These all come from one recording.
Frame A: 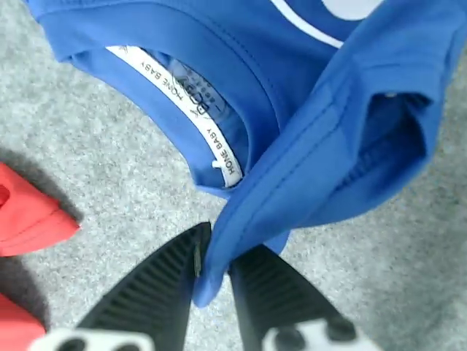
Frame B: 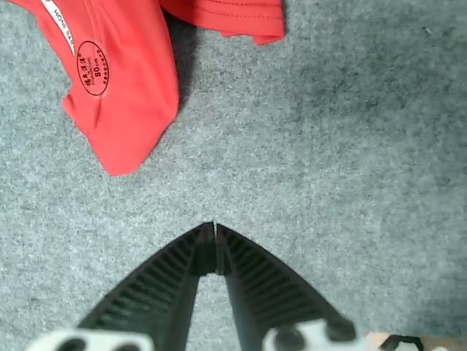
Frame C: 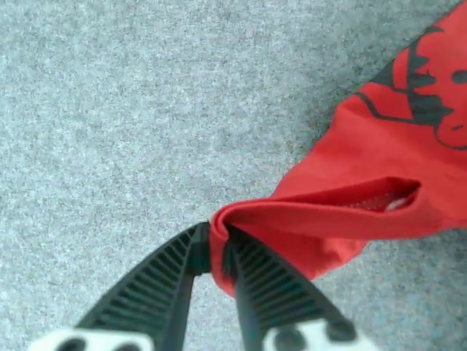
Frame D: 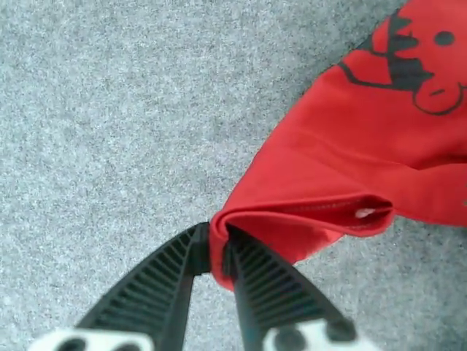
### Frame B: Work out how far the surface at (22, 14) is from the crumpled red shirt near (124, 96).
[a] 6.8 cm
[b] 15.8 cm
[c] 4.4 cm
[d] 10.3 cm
[d] 10.3 cm

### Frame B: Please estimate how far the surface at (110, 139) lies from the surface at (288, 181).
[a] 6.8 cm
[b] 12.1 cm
[b] 12.1 cm

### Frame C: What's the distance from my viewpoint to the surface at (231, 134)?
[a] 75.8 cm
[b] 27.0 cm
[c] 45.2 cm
[b] 27.0 cm

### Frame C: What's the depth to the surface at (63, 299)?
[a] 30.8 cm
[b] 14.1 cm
[a] 30.8 cm

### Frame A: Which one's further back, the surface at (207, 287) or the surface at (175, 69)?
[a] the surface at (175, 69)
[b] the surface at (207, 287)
[a] the surface at (175, 69)

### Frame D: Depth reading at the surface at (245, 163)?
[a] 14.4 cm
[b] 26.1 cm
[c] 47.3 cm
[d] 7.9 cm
[b] 26.1 cm

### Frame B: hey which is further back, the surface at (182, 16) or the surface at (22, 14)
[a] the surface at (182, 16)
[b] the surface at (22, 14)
[b] the surface at (22, 14)

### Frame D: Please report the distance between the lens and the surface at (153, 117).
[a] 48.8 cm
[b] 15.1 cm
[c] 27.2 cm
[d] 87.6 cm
[c] 27.2 cm

